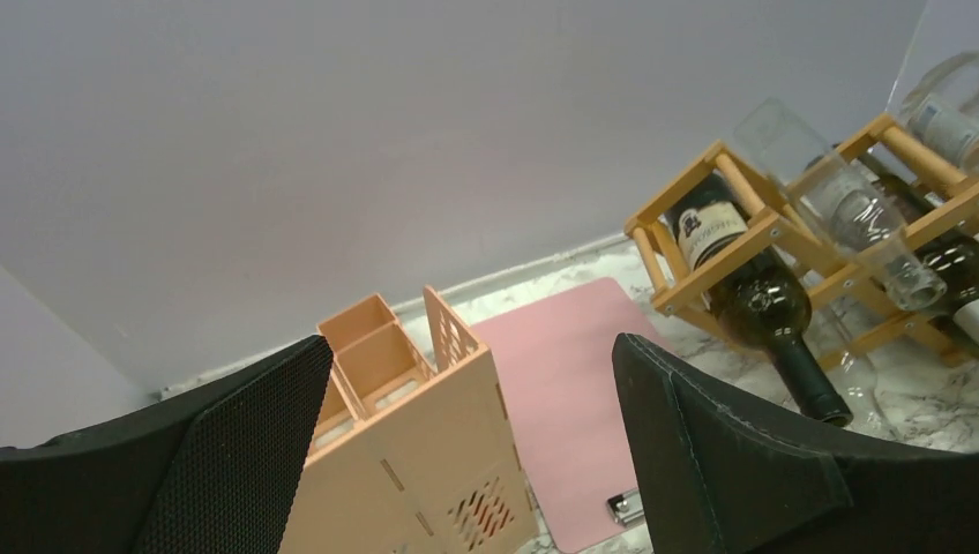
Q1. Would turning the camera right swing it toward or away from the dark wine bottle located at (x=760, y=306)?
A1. Toward

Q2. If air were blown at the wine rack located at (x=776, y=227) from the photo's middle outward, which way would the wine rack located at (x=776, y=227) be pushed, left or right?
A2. Right

